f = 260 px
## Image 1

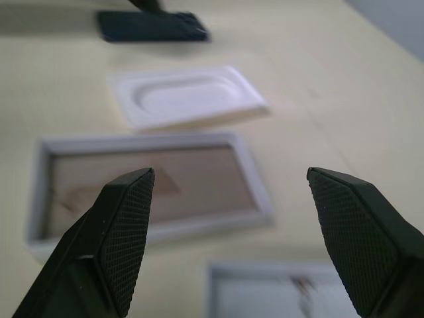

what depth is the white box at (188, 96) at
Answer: Close to 0.312 m.
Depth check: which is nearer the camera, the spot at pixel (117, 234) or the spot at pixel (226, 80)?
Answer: The spot at pixel (117, 234).
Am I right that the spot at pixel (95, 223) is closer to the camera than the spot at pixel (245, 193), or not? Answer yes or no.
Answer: yes
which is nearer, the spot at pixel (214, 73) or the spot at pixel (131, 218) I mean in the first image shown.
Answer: The spot at pixel (131, 218).
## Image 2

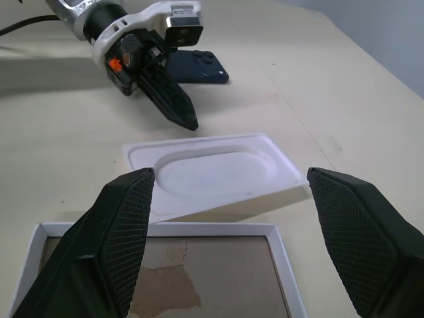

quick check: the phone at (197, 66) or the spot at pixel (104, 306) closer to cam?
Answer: The spot at pixel (104, 306) is closer to the camera.
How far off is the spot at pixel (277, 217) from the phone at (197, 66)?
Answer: About 0.243 m apart.
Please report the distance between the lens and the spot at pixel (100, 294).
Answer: Approximately 0.061 m.
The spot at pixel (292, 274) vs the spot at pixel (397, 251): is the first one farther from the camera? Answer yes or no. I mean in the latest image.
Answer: yes
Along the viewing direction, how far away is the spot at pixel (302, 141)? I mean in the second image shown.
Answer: About 0.340 m.
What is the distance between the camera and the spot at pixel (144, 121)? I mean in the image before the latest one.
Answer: Approximately 0.272 m.
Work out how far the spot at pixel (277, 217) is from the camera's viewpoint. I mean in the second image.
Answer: 0.248 m from the camera.
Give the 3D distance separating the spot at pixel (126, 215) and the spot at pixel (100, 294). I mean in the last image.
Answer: That's roughly 0.020 m.
